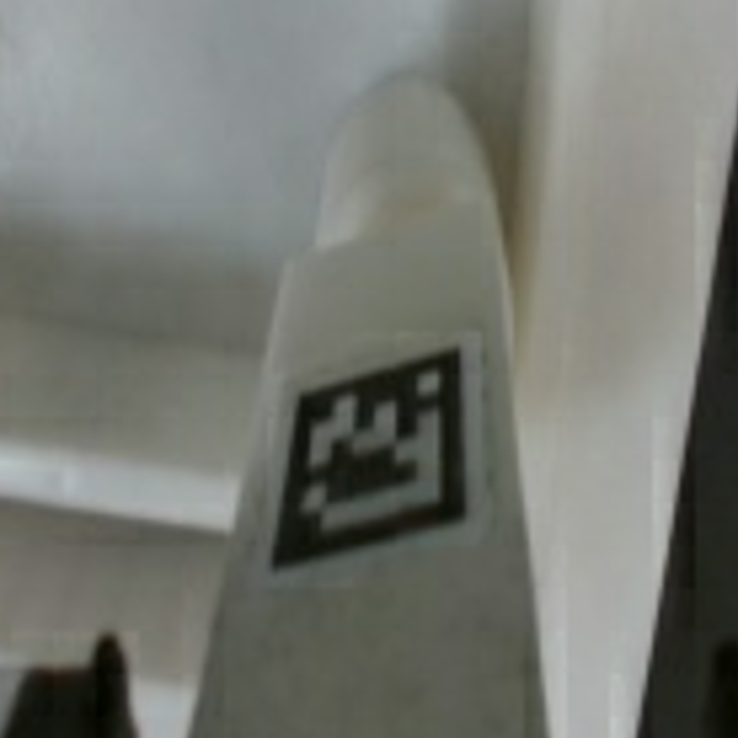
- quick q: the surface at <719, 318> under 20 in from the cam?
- yes
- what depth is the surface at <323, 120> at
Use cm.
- approximately 15.5 cm
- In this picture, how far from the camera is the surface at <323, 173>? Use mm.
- approximately 157 mm
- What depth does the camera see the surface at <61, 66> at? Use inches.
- approximately 6.1 in
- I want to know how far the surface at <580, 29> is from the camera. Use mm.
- approximately 123 mm
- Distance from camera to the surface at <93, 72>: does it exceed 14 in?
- no
